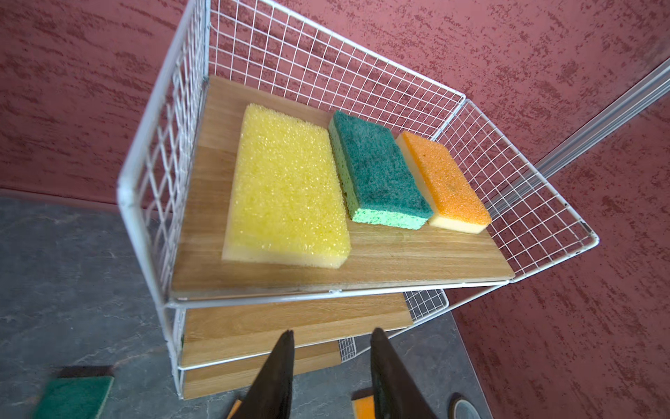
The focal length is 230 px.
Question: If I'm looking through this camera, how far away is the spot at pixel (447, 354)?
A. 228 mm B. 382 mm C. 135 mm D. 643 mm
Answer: D

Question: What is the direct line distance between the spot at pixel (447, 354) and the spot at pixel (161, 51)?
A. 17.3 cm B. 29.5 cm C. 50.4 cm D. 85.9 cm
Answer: D

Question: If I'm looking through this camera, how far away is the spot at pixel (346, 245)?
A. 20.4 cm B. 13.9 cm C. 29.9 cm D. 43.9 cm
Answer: B

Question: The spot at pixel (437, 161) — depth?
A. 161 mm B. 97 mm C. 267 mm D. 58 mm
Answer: C

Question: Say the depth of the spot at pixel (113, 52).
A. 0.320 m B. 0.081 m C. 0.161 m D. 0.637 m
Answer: A

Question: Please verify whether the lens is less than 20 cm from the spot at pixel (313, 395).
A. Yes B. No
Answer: B

